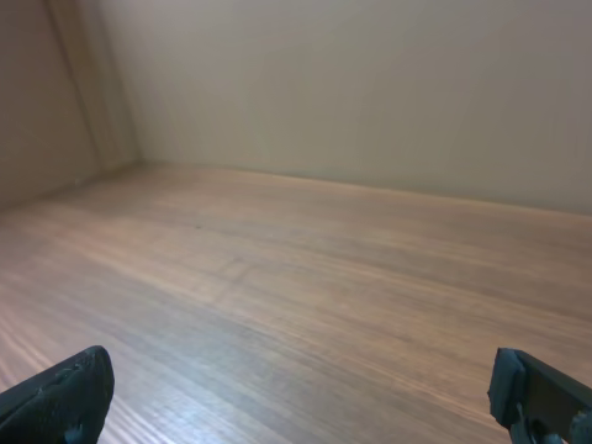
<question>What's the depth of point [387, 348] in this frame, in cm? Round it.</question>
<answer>36 cm</answer>
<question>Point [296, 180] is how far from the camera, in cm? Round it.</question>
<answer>79 cm</answer>
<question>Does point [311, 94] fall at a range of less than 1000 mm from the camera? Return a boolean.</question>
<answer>true</answer>
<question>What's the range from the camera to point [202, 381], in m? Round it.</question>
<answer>0.35 m</answer>
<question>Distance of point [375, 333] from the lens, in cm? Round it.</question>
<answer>38 cm</answer>
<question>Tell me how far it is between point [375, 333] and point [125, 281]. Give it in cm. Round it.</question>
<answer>33 cm</answer>
